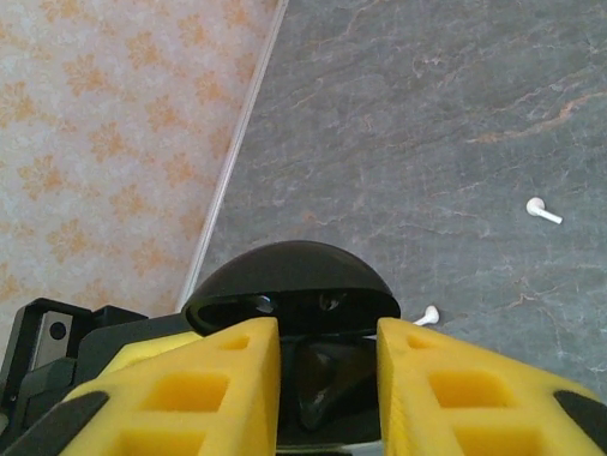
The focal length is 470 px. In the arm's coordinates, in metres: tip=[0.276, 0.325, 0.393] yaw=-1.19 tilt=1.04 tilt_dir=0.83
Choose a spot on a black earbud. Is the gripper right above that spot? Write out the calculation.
Black earbud: pixel (322, 390)
Spot straight below the gripper: (352, 343)
Error right in the picture: about -0.006 m
Error up in the picture: about -0.009 m
Picture right, in the arm's axes = (cos(yaw), sin(yaw)) = (cos(-1.19), sin(-1.19)) = (0.372, -0.928)
Picture up, in the arm's axes = (-sin(yaw), cos(yaw)) = (0.928, 0.372)
Move = error right * picture right + error up * picture up = -0.006 * (0.372, -0.928) + (-0.009) * (0.928, 0.372) = (-0.011, 0.002) m
Goal = tip + move = (0.276, 0.325) + (-0.011, 0.002) = (0.265, 0.327) m
Distance to move = sqrt((-0.011)^2 + 0.002^2) = 0.011 m
Lined up (within 0.02 m)? 0.011 < 0.02, so yes
